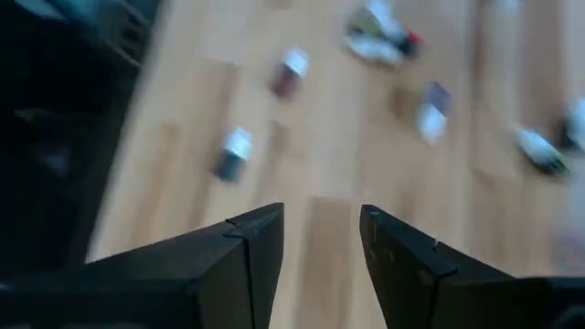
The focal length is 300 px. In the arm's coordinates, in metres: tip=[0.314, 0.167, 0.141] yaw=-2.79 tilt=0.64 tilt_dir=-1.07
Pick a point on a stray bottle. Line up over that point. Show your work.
Stray bottle: at (293, 68)
Going straight down, the gripper lands at: (330, 235)
Error right in the image ≈ -0.030 m
Error up in the image ≈ 0.145 m
Image right, in the arm's axes = (cos(yaw), sin(yaw)) = (cos(-2.79), sin(-2.79)) = (-0.939, -0.344)
Image up, in the arm's axes = (-sin(yaw), cos(yaw)) = (0.344, -0.939)
Move = error right × image right + error up × image up = -0.030 × (-0.939, -0.344) + 0.145 × (0.344, -0.939) = (0.078, -0.126) m
New position = tip + move = (0.314, 0.167) + (0.078, -0.126) = (0.392, 0.041) m
Length of the move = √(0.078² + (-0.126)²) = 0.148 m
Lined up already (within 0.02 m)? 0.148 ≥ 0.02, so no
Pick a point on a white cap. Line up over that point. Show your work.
White cap: at (239, 145)
Going straight down, the gripper lands at: (330, 235)
Error right in the image ≈ -0.080 m
Error up in the image ≈ 0.077 m
Image right, in the arm's axes = (cos(yaw), sin(yaw)) = (cos(-2.79), sin(-2.79)) = (-0.939, -0.344)
Image up, in the arm's axes = (-sin(yaw), cos(yaw)) = (0.344, -0.939)
Move = error right × image right + error up × image up = -0.080 × (-0.939, -0.344) + 0.077 × (0.344, -0.939) = (0.102, -0.045) m
New position = tip + move = (0.314, 0.167) + (0.102, -0.045) = (0.416, 0.122) m
Length of the move = √(0.102² + (-0.045)²) = 0.111 m
Lined up already (within 0.02 m)? 0.111 ≥ 0.02, so no
